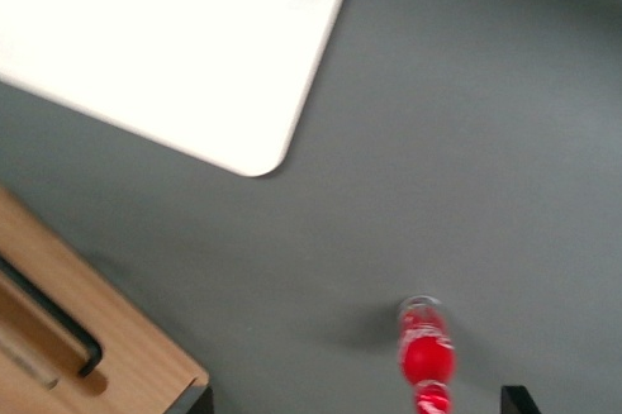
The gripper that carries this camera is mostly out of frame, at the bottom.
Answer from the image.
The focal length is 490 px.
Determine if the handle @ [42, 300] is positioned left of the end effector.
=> Yep
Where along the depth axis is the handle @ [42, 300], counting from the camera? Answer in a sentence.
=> The camera is 44.2 cm from the handle @ [42, 300].
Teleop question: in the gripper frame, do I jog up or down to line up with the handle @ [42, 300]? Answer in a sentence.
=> For pointing at the handle @ [42, 300], the required vertical shift in the gripper's frame is down.
